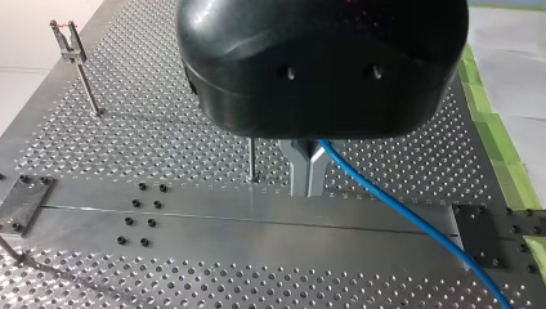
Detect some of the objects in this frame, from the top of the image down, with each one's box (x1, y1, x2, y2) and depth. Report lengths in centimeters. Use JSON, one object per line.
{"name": "metal post with clamp", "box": [50, 21, 103, 117], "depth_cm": 58.1}
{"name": "thin metal rod", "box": [76, 63, 100, 116], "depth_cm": 67.2}
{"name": "thin metal rod", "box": [247, 138, 258, 182], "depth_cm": 58.7}
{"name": "thin metal rod", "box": [0, 236, 23, 263], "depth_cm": 46.2}

